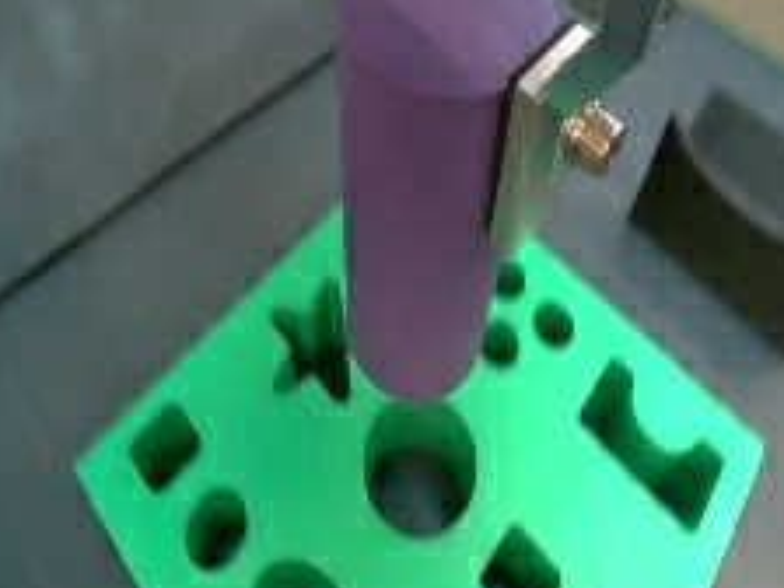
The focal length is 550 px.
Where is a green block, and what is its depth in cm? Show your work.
Pixel: (603, 488)
Opposite edges: (89, 455), (761, 455)
Apparent size = 761 − 89 = 672 px
Real size ≈ 31.3 cm
Distance from the camera = focal length × real size ÷ apparent size = 550 × 31.3 ÷ 672 = 25.6 cm
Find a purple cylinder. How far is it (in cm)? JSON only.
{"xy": [432, 26], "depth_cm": 11.7}
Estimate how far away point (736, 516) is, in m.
0.245
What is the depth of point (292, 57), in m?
0.437
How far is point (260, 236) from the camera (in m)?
0.370
